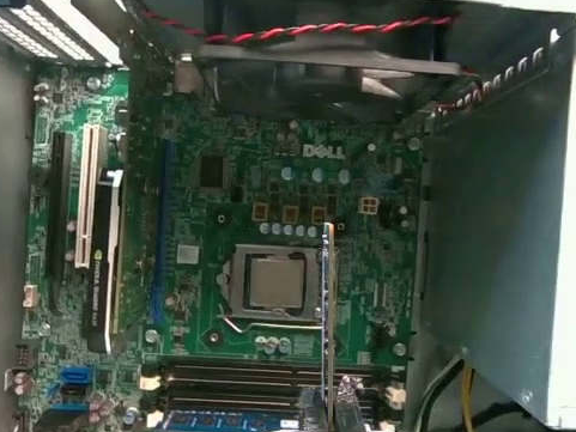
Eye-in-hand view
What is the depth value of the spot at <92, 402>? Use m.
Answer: 0.288 m
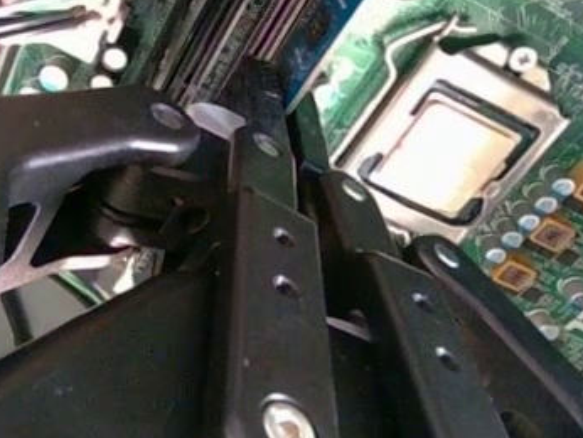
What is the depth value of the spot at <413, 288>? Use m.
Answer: 0.103 m
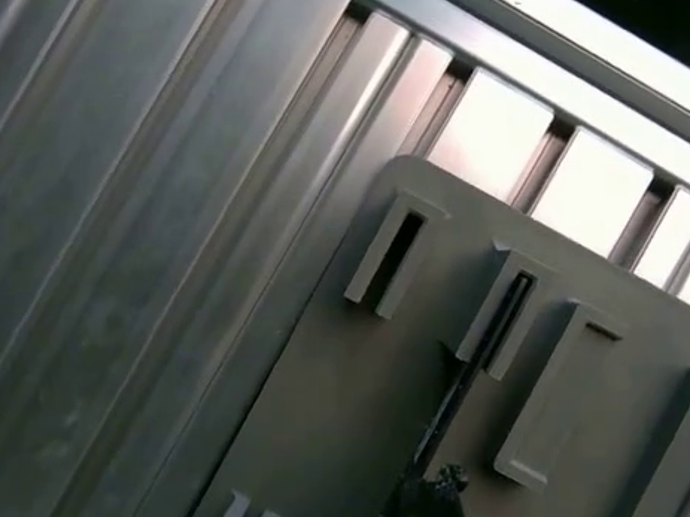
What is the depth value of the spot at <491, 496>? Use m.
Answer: 0.190 m
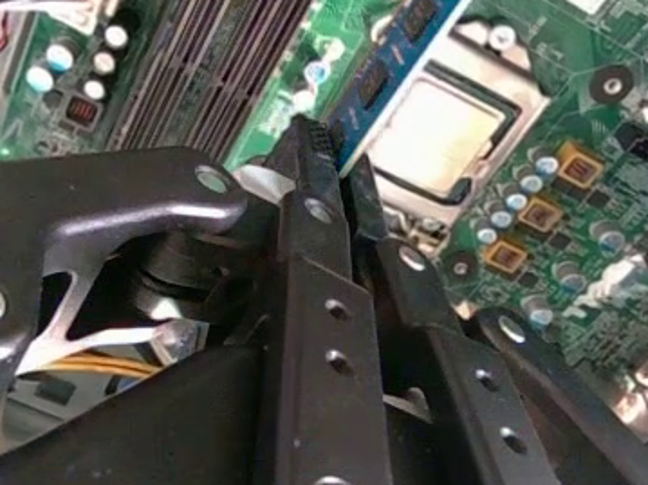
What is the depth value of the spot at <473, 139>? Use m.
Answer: 0.215 m
